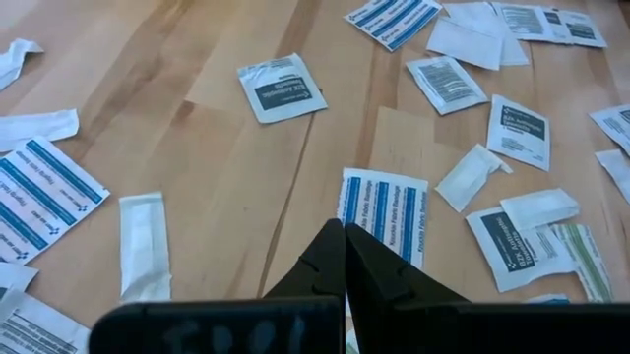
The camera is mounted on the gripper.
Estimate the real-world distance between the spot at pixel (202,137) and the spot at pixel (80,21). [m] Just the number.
0.138
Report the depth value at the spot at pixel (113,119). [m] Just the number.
0.197
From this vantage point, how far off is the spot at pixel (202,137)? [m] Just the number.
0.200
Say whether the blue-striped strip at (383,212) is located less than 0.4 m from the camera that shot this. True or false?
true
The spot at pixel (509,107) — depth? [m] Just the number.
0.258
